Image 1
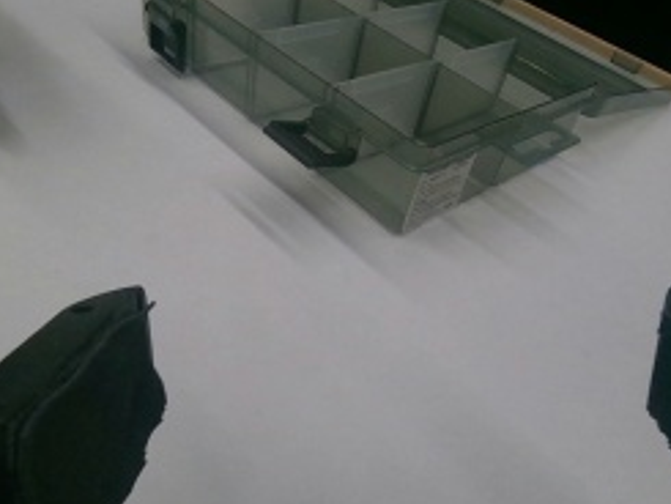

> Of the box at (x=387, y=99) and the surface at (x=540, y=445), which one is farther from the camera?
box at (x=387, y=99)
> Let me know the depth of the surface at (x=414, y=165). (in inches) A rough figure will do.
8
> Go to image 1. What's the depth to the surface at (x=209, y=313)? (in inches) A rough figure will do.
8
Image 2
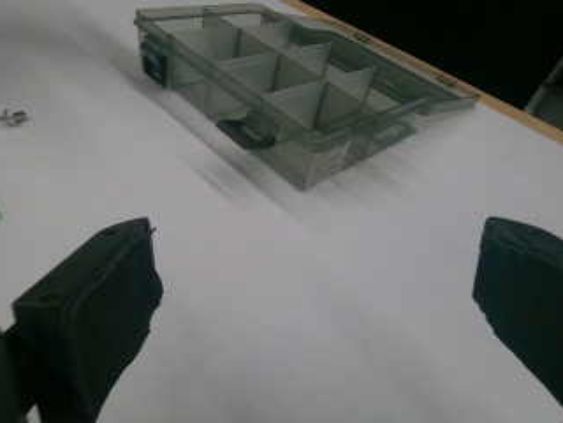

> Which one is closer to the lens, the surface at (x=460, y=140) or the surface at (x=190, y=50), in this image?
surface at (x=190, y=50)
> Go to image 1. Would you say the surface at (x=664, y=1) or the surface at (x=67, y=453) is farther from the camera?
surface at (x=664, y=1)
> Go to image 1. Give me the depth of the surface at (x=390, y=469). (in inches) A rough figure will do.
6
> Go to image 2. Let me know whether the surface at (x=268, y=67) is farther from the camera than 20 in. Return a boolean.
False
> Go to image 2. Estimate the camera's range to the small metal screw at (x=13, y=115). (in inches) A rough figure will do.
9
